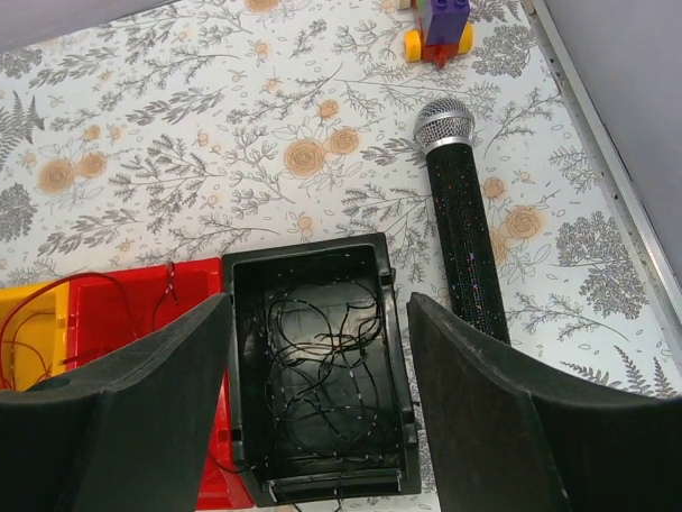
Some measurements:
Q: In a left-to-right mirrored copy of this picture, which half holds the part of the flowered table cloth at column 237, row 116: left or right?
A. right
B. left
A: A
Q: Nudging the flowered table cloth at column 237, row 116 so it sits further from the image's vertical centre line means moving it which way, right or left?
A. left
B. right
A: A
